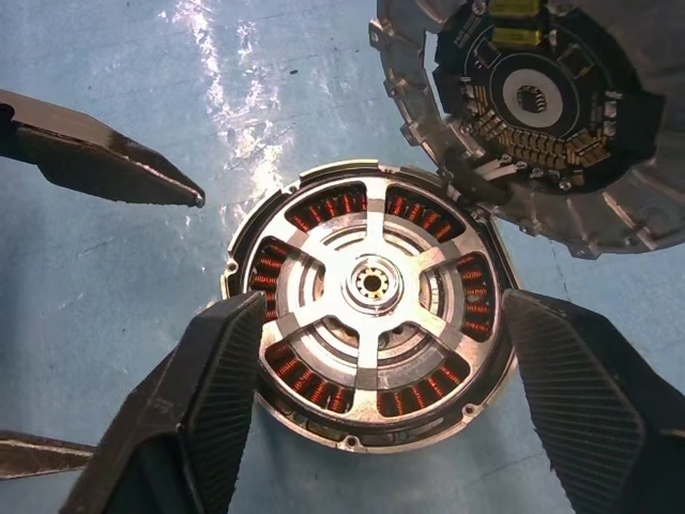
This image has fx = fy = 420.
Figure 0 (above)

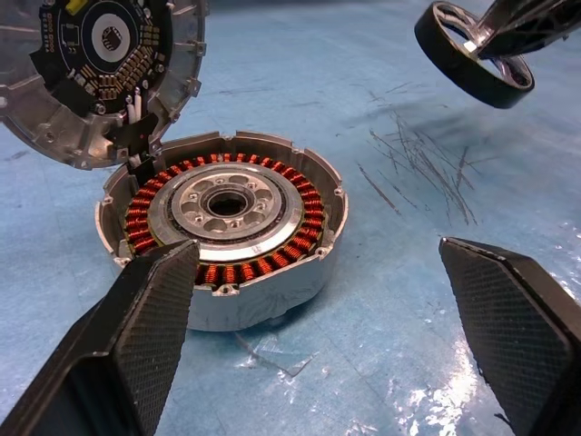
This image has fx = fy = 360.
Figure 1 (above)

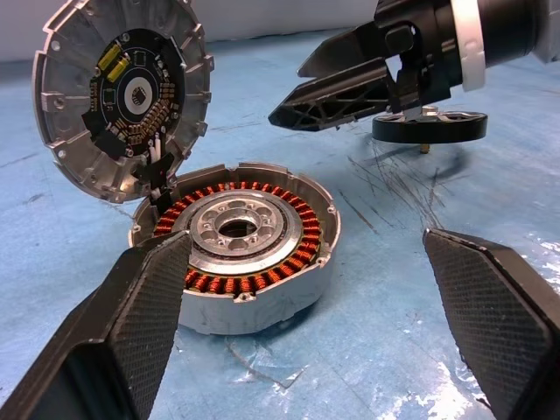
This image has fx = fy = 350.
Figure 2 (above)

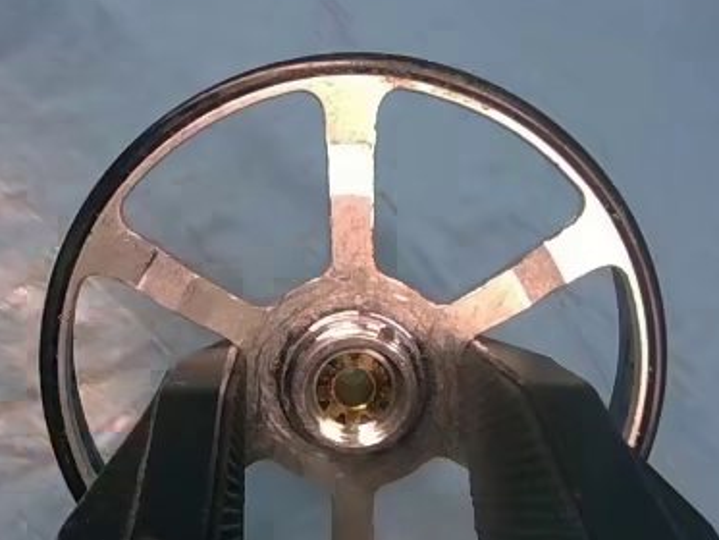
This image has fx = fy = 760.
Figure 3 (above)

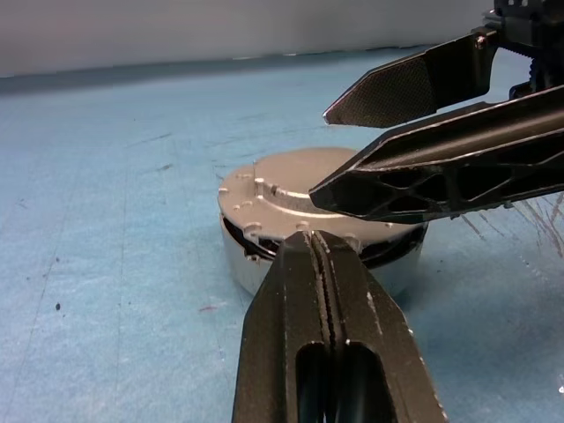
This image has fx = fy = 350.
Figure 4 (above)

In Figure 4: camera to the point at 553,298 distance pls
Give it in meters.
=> Approximately 0.149 m.
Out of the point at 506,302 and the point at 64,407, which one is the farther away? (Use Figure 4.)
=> The point at 506,302.
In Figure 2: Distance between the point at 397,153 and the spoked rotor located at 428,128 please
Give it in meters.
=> Approximately 0.035 m.
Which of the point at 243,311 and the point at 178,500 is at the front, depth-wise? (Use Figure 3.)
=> The point at 178,500.
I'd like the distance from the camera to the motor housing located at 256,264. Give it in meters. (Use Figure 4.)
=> Approximately 0.131 m.
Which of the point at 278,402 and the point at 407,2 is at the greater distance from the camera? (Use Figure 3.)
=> The point at 407,2.
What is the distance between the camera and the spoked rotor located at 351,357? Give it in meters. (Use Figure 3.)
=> Approximately 0.099 m.
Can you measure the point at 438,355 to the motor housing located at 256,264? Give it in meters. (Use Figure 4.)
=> Approximately 0.075 m.
